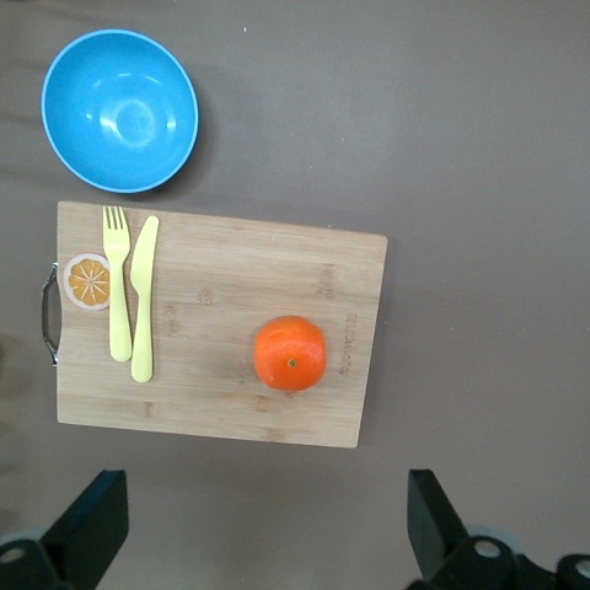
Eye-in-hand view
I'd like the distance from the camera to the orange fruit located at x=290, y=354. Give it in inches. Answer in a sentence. The range from the camera to the orange fruit located at x=290, y=354 is 17.6 in.
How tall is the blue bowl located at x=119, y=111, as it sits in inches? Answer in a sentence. As it sits, the blue bowl located at x=119, y=111 is 2.0 in tall.
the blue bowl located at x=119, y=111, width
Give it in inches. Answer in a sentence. The width across the blue bowl located at x=119, y=111 works out to 5.2 in.
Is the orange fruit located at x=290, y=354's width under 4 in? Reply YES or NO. YES
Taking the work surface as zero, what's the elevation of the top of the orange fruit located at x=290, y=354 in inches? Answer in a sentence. Measured up from the work surface, the highest point of the orange fruit located at x=290, y=354 is at 2.8 in.
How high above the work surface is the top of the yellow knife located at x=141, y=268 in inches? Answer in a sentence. Measured up from the work surface, the highest point of the yellow knife located at x=141, y=268 is at 0.7 in.
